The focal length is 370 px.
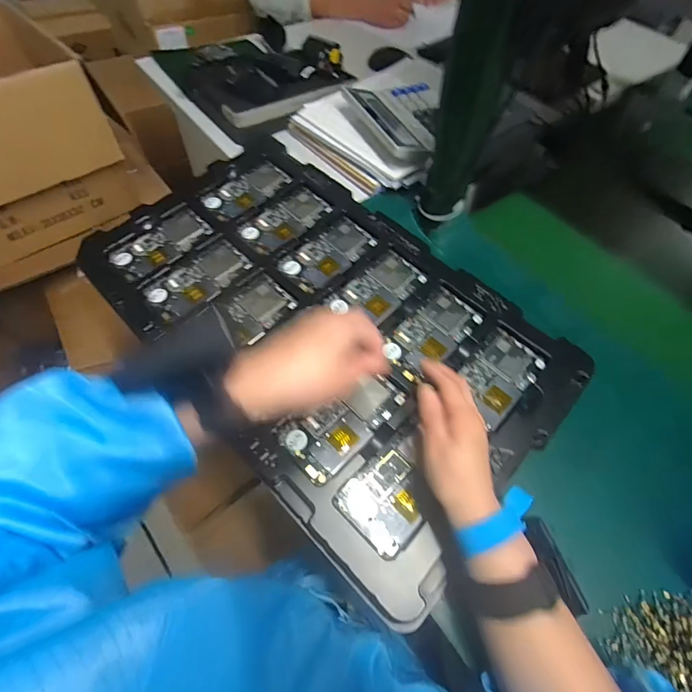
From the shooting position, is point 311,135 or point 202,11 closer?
point 311,135

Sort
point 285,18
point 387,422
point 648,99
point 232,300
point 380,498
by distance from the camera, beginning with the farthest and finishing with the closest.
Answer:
point 285,18
point 648,99
point 232,300
point 387,422
point 380,498

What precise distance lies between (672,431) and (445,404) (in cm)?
34.6

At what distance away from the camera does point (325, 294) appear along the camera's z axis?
44.8cm

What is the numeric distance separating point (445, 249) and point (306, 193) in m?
0.210

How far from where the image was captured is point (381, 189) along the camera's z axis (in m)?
0.545

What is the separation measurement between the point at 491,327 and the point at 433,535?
23.6cm

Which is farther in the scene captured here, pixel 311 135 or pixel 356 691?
pixel 311 135

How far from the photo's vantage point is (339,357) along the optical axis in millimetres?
267

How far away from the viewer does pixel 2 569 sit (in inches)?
6.58

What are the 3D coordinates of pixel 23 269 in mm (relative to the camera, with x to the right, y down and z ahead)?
(-720, -170, 829)

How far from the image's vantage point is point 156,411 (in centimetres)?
22.5

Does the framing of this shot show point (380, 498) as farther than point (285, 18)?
No

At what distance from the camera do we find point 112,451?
0.712 feet

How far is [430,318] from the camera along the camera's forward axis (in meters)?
0.438

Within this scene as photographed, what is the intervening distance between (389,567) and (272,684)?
0.509 ft

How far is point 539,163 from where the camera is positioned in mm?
725

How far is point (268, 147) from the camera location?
1.875 ft

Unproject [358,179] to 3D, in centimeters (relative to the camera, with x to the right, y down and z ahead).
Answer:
(1.9, -25.0, 55.8)

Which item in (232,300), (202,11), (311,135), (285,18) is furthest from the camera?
(202,11)

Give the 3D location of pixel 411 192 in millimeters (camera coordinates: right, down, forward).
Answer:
(95, -225, 544)

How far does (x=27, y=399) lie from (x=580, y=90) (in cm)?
102.2

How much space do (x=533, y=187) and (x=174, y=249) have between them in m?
0.680
